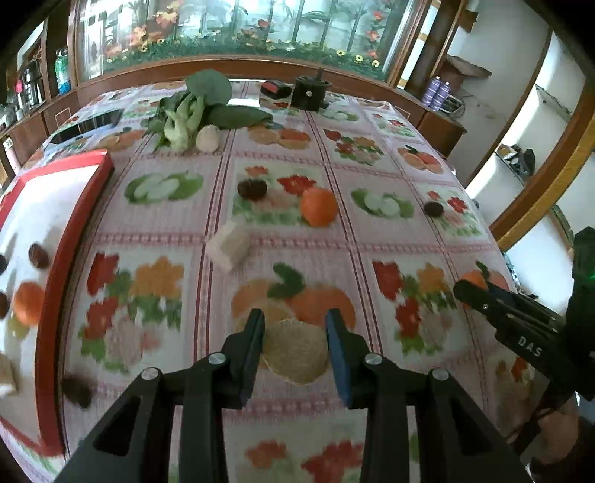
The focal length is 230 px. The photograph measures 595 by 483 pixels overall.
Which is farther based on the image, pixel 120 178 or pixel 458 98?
pixel 458 98

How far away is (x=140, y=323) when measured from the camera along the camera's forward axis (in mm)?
125

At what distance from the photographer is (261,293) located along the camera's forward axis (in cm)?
15.9

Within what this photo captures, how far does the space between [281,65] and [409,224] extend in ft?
3.528

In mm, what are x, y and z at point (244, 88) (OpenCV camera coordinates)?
(-104, -351, 376)

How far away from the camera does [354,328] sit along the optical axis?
158 millimetres

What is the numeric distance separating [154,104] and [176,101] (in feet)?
0.469

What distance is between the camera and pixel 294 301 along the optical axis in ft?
0.526

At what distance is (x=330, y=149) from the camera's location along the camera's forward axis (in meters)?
0.287

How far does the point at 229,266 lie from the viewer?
0.155 meters

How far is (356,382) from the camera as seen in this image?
0.220 feet

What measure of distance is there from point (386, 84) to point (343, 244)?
4.377 ft

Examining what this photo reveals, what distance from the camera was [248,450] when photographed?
0.099m

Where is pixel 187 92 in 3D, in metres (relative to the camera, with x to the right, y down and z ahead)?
(-0.154, -0.237, 0.242)

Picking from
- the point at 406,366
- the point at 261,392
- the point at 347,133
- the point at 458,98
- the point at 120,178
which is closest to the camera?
the point at 261,392

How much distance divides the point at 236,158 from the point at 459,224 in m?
0.295

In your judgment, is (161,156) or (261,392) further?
(161,156)

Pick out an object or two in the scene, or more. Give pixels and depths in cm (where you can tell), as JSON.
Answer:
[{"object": "dark date-like fruit", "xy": [252, 188], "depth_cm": 19.6}, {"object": "tabletop", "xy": [178, 222], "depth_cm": 17.4}, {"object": "loose mandarin", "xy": [319, 206], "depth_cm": 18.6}, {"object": "red-rimmed tray", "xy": [80, 211]}, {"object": "pale block", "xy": [228, 246], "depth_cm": 15.0}]
